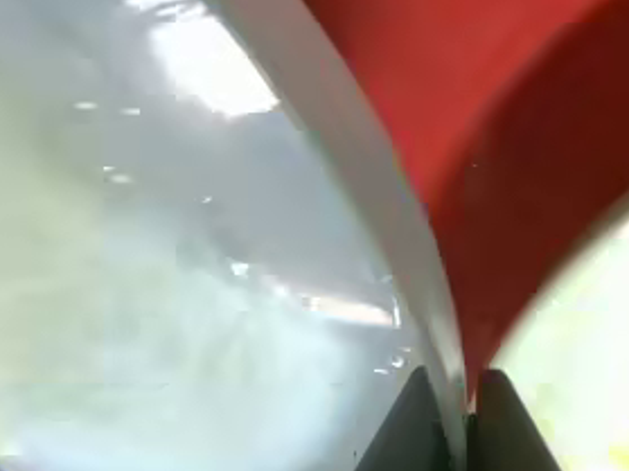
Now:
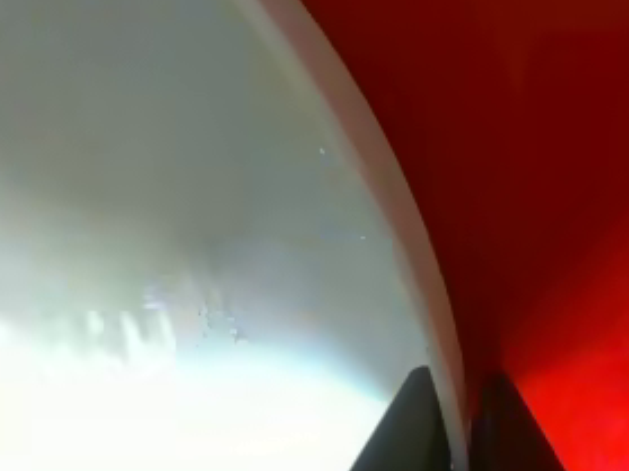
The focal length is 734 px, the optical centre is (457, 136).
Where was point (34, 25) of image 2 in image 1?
out of view
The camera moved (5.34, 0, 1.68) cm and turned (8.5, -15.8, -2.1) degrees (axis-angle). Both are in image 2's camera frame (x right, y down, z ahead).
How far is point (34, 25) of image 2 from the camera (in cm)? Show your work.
In image 1: out of view, so can't triangulate
Depth ≈ 9.9 cm
